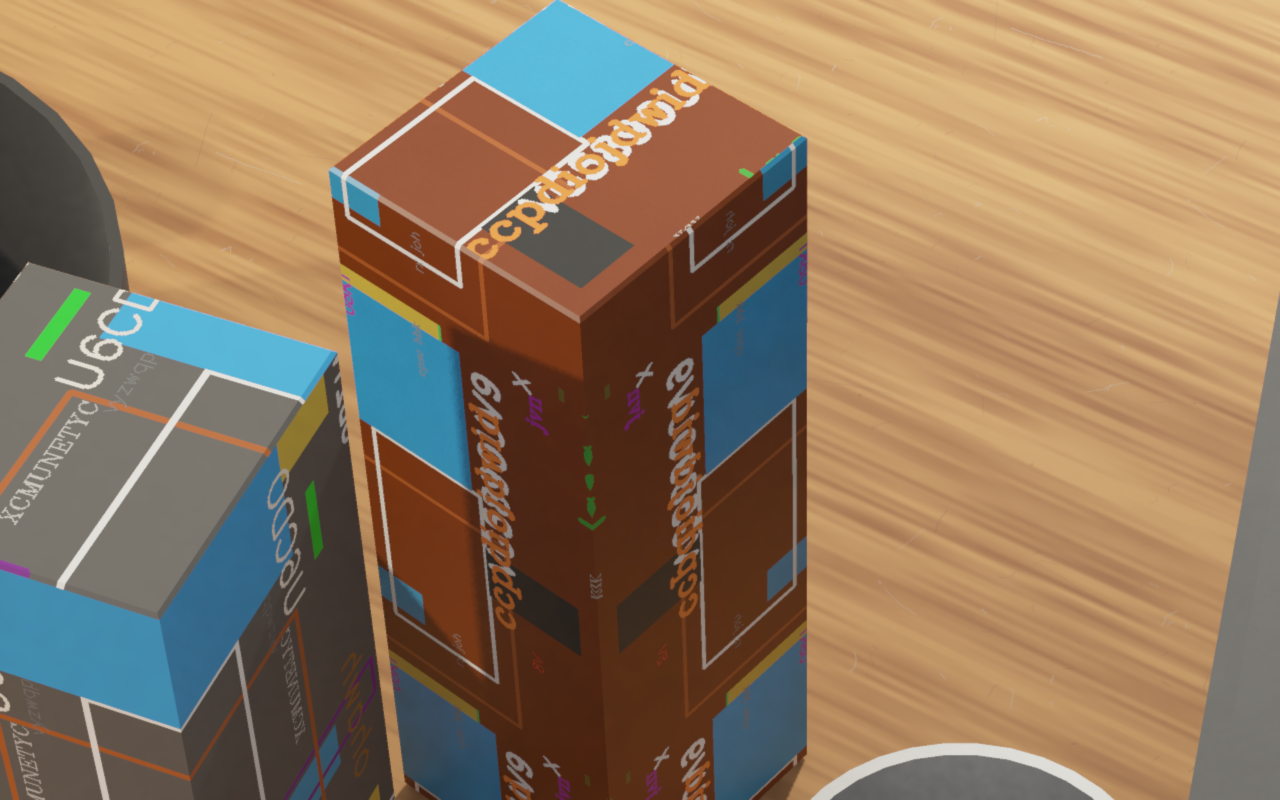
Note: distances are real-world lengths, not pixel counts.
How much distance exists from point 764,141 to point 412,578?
141 millimetres

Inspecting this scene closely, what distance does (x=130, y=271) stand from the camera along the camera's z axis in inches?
39.88

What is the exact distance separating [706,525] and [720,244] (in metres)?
0.08

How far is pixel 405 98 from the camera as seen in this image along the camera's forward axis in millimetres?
1058

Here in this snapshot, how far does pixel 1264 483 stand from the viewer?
549mm

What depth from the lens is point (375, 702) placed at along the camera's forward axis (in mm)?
776

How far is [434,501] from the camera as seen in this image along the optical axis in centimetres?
79.6

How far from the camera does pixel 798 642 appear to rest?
2.812 feet

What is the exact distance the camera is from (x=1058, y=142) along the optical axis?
1037 mm

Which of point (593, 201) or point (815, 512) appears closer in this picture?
point (593, 201)

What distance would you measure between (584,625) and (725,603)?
0.05m

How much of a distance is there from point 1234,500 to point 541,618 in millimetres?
228

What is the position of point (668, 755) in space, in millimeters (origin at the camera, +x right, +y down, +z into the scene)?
(6, 79, 833)

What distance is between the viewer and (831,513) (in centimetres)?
94.5

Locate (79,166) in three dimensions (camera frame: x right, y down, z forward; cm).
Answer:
(-13.1, -5.5, 87.7)

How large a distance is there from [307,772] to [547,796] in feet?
0.34

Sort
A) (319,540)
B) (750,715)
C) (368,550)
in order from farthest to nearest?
(368,550), (750,715), (319,540)

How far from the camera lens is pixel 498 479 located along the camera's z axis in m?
0.77

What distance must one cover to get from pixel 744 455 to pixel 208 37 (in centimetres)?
34.2

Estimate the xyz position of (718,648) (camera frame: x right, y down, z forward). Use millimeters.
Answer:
(17, 55, 827)

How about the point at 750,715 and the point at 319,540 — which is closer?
the point at 319,540

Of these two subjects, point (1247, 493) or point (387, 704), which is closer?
point (1247, 493)

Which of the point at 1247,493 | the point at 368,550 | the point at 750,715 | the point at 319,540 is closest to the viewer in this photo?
the point at 1247,493
